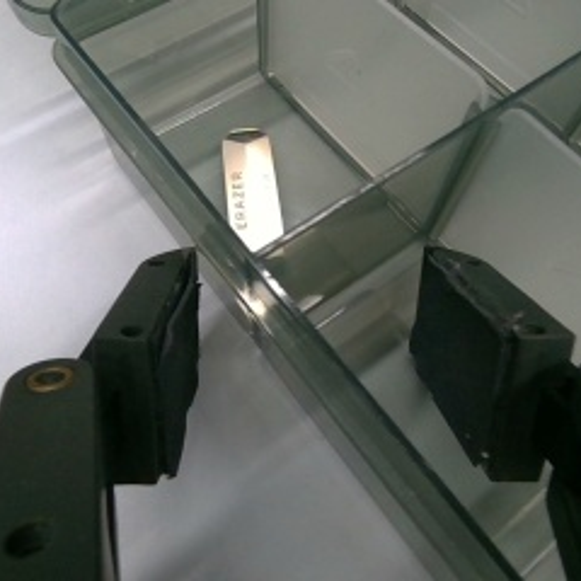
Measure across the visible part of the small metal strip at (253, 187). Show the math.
Real size ≈ 1.2 cm
Edge pixels: (225, 192), (276, 184)
Apparent size = √((276 - 225)² + (192 - 184)²) = 52 px
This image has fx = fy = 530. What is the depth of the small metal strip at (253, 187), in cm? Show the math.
Depth = focal length × real size / apparent size = 530 × 1.2 / 52 = 12.2 cm
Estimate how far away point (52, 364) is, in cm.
6.3
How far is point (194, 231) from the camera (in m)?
0.08
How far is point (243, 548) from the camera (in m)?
0.09
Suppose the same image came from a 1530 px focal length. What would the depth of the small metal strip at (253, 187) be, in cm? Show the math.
Depth = focal length × real size / apparent size = 1530 × 1.2 / 52 = 35.3 cm
